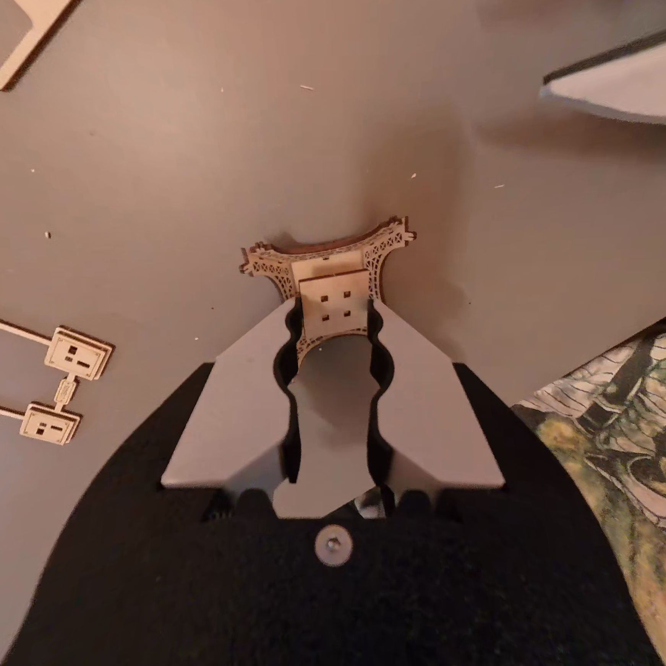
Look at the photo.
Which of the point at x=38, y=397 and the point at x=197, y=414 is at the greater distance from the camera?
[A] the point at x=197, y=414
[B] the point at x=38, y=397
[B]
How far back from the lens is the point at x=317, y=228?
[A] 22.8cm
[B] 15.0cm
[B]
the point at x=572, y=336 vs the point at x=83, y=372, which is further away
[A] the point at x=83, y=372
[B] the point at x=572, y=336
[B]
Which one is more in the foreground, the point at x=245, y=513 or the point at x=459, y=16?
[A] the point at x=245, y=513
[B] the point at x=459, y=16
[A]
